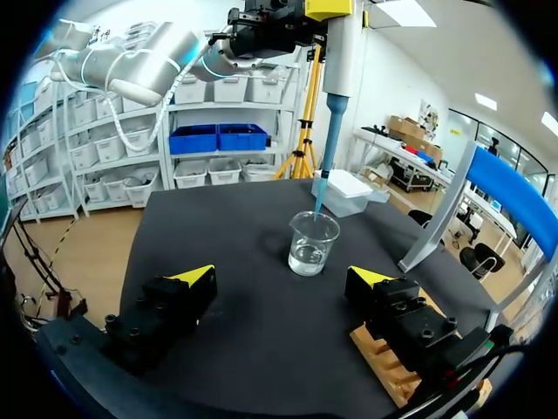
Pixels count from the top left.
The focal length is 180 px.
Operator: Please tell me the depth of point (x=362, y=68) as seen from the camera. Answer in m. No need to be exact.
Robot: It's 2.0 m away.
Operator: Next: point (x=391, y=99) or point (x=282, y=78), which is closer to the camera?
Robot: Should be point (x=282, y=78).
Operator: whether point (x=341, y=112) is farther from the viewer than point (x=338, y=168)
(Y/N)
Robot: N
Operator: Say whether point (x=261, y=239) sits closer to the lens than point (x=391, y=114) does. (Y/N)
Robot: Y
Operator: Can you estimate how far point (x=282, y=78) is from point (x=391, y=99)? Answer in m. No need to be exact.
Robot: About 2.4 m.
